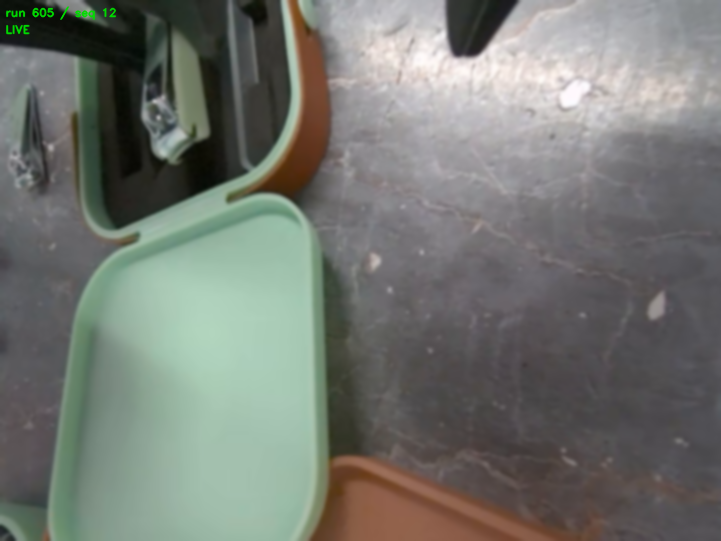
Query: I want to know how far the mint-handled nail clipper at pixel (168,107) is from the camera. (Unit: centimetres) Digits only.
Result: 17.6
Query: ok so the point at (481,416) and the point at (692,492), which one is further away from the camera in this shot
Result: point at (481,416)
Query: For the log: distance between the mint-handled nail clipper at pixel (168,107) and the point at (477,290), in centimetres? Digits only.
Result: 11.6
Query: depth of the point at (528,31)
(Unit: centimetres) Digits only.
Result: 15.8
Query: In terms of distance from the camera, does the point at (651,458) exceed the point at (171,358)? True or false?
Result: False.
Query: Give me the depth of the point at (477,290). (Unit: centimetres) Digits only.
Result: 15.1
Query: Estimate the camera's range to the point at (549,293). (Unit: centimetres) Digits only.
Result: 14.2
